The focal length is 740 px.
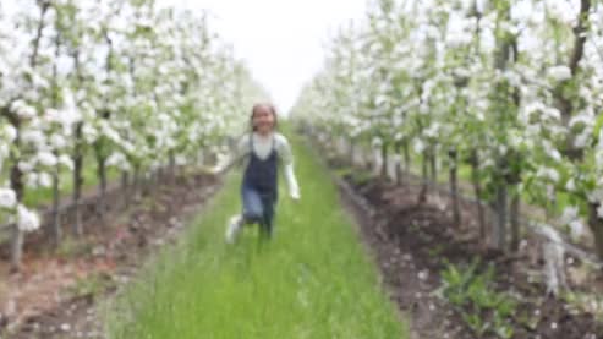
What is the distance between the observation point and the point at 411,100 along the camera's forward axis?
410 inches

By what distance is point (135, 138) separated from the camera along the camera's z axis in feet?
36.1

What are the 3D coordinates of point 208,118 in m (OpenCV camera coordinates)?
(-2.00, -1.11, 15.95)

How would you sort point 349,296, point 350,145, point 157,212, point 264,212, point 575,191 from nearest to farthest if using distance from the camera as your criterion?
point 575,191
point 349,296
point 264,212
point 157,212
point 350,145

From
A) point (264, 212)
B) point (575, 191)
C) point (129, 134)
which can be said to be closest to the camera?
point (575, 191)

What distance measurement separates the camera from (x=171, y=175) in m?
17.8

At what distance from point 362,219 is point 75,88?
5811 mm

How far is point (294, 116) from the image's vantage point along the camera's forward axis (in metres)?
78.1

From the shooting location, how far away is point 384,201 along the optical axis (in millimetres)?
13731

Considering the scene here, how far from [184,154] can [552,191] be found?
34.7 ft

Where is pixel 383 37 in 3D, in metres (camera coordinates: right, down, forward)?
(1.57, -2.52, 14.05)

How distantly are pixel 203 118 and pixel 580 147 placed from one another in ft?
36.0

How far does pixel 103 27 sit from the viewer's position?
9.43 meters

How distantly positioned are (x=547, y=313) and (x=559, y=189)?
1.32m

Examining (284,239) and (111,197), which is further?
(111,197)

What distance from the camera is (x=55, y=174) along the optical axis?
26.7ft

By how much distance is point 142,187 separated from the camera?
656 inches

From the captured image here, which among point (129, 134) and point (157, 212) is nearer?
point (129, 134)

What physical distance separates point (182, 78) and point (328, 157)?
1571 centimetres

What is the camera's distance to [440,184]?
1621cm

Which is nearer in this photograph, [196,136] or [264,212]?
[264,212]

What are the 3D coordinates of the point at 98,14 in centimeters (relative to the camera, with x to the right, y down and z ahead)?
(-264, -202, 960)

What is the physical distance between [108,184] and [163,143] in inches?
275
